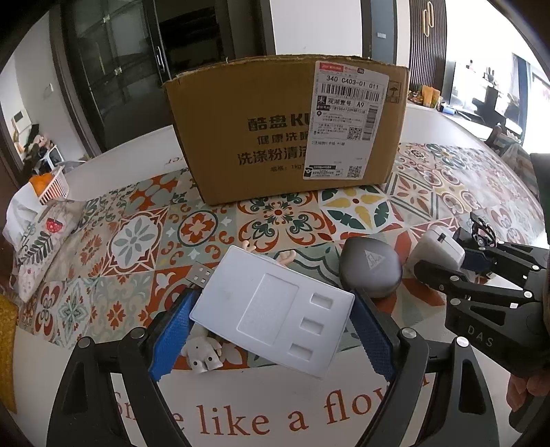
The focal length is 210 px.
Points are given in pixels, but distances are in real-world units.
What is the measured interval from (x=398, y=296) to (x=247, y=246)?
148 mm

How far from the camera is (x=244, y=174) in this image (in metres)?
0.208

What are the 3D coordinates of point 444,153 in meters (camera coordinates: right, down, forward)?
(0.349, -0.163, 0.300)

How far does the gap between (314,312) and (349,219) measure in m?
0.140

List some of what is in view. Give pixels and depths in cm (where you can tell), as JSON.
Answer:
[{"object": "small white figurine", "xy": [202, 352], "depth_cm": 12.5}, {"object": "folded patterned cloth", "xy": [37, 247]}, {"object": "flat white USB hub", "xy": [272, 311], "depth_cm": 9.8}]

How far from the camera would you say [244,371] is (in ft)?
0.429

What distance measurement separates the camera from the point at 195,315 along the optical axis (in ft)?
0.316

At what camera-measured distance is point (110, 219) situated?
25.9 cm

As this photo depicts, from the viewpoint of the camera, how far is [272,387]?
4.79 inches

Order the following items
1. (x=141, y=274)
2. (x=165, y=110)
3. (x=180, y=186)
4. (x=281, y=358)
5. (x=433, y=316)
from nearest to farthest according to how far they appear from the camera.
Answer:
1. (x=281, y=358)
2. (x=433, y=316)
3. (x=141, y=274)
4. (x=180, y=186)
5. (x=165, y=110)

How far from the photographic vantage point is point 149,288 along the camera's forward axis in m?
0.181

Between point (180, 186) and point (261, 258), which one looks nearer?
point (261, 258)

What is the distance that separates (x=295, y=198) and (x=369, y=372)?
0.628 ft

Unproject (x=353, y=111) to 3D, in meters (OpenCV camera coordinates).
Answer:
(0.076, -0.114, 0.163)

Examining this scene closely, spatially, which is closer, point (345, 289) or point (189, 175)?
point (345, 289)

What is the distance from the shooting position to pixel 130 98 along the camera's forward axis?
3.417 ft

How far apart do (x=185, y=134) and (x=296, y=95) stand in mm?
104

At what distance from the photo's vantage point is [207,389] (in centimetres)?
12.2
